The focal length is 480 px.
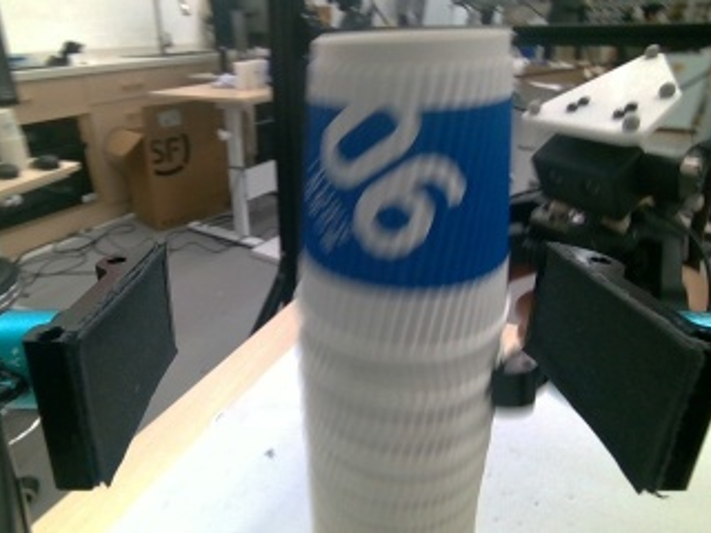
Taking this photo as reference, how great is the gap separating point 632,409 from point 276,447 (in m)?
0.443

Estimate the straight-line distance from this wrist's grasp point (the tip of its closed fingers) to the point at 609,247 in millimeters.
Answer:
153

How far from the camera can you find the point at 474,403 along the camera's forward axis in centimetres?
16.2

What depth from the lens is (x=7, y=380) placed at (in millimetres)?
70

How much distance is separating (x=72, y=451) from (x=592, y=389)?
0.086m

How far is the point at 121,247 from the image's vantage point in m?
2.338

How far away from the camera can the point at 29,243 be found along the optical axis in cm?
227.8

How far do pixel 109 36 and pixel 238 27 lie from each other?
0.819m

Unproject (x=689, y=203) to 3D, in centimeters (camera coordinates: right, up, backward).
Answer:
(13.5, 2.6, -20.8)

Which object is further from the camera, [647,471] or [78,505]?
[78,505]

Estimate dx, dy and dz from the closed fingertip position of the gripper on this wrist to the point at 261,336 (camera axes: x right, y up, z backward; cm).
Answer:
(-12.6, -8.7, -52.8)

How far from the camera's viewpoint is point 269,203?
2.831 meters

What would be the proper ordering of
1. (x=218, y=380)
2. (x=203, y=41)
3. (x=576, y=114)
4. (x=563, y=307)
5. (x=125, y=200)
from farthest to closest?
(x=203, y=41) → (x=125, y=200) → (x=218, y=380) → (x=576, y=114) → (x=563, y=307)

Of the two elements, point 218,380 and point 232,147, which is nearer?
point 218,380

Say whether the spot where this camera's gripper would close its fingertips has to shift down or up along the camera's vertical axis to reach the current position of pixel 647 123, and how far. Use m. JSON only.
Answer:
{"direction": "up", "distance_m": 0.062}

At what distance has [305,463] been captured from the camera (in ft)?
1.511

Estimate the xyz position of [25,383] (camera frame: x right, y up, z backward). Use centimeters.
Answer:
(-5.2, -1.8, -7.1)

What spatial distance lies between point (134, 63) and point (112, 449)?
2.937 m

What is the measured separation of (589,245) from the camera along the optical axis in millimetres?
225

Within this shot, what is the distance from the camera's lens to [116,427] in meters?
0.075

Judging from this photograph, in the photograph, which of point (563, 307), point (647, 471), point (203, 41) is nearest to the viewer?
point (647, 471)

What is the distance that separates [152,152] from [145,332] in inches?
100.28

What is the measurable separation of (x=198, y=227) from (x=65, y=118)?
85.7cm

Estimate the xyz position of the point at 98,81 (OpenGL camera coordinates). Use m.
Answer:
(-1.331, 0.964, -2.376)

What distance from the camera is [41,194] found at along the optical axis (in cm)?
229.6

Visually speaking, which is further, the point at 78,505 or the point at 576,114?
the point at 78,505

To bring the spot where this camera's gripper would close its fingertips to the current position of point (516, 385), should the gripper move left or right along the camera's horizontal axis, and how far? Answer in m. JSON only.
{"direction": "right", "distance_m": 0.056}
